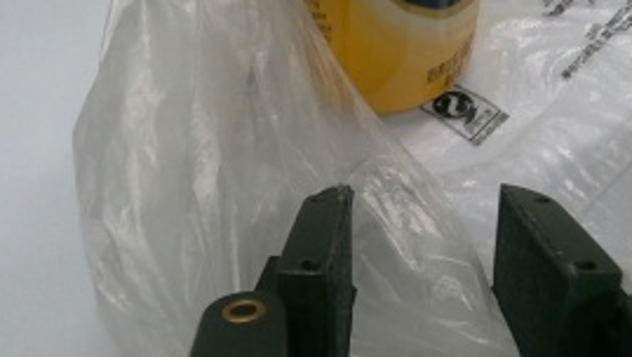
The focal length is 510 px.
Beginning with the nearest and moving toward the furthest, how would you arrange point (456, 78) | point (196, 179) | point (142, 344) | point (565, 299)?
point (565, 299) → point (142, 344) → point (196, 179) → point (456, 78)

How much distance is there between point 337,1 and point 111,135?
0.236 feet

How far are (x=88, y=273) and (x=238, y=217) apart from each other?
0.04 m

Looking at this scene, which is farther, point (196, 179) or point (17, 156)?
point (17, 156)

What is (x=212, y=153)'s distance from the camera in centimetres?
13.4

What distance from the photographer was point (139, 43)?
6.55 inches

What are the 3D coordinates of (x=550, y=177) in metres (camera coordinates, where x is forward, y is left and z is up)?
(0.130, -0.063, 0.000)

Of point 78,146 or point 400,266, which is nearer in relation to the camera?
point 400,266

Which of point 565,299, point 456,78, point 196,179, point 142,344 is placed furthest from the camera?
point 456,78

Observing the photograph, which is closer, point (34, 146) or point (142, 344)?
point (142, 344)

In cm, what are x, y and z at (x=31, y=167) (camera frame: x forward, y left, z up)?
(15.4, 8.0, 0.3)

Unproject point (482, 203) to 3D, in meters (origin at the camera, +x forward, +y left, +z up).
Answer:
(0.125, -0.042, -0.006)

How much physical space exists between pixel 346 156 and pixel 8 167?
0.10 m

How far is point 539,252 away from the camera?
0.07m

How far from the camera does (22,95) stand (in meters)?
0.17

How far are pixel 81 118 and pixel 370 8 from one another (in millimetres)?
93

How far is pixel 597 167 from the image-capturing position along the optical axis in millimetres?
135

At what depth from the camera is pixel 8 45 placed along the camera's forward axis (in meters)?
0.18

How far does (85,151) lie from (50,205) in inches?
0.66

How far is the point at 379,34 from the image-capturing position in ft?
0.40

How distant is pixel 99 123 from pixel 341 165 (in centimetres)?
6.9

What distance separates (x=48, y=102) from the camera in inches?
6.62

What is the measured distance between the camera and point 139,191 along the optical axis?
0.13m
